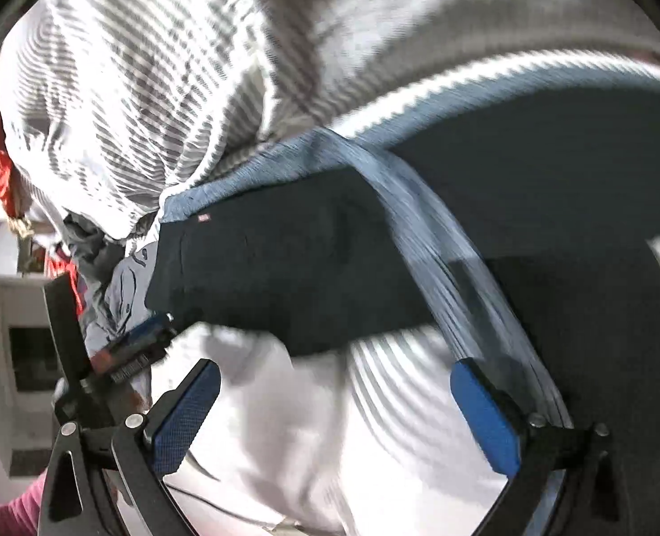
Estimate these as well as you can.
depth to the folded black fabric pants at pixel (296, 269) (centimetres) ... 21
depth to the spot at (277, 385) (centimetres) ... 22
depth to the spot at (488, 224) (centimetres) ... 15
depth to the spot at (426, 455) (centimetres) ... 15
depth to the spot at (195, 171) (centimetres) ... 33
depth to the spot at (355, 277) (centimetres) ... 19
true distance the spot at (488, 224) to the folded black fabric pants at pixel (296, 269) (centimetres) ... 14
